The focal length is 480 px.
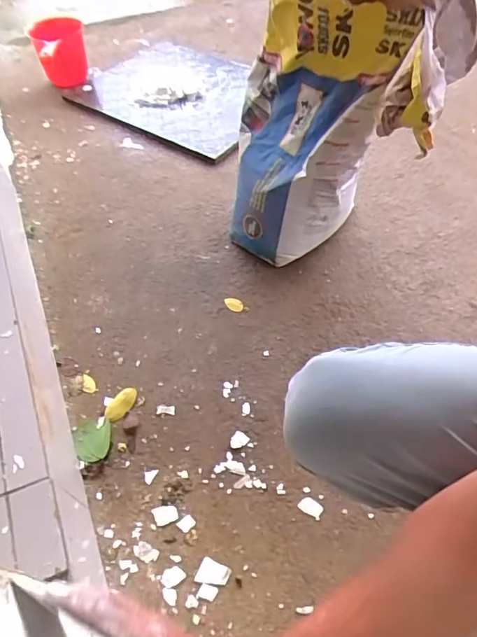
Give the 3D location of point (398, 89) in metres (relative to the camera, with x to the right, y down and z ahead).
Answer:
(0.191, -0.274, 0.578)

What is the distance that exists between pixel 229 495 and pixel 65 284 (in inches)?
18.74

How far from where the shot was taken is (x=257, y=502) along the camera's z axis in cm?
63.5

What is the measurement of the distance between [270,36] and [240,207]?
26.9 cm

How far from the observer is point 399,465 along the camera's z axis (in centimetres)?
35.9

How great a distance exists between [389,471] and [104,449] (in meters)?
0.44

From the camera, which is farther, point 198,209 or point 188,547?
point 198,209

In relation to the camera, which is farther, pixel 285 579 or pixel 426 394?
pixel 285 579

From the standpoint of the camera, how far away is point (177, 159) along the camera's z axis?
3.499ft

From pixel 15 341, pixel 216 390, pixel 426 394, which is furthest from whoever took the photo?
pixel 216 390

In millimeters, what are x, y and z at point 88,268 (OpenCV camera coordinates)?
(-274, -91, 885)

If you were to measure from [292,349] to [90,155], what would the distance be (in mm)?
661

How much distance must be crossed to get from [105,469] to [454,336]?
57.9 cm

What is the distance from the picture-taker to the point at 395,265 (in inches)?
34.79

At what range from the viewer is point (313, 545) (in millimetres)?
605

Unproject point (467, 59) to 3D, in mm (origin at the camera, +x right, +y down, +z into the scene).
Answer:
(341, -386, 722)

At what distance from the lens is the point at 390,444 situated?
14.15 inches

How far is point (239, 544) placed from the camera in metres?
0.61

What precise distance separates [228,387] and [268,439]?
102 mm

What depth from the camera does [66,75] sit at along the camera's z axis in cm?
118.9

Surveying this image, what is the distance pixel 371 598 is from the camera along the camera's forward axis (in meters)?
0.31

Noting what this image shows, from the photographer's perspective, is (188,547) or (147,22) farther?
(147,22)

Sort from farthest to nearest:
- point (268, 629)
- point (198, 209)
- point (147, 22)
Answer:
point (147, 22)
point (198, 209)
point (268, 629)
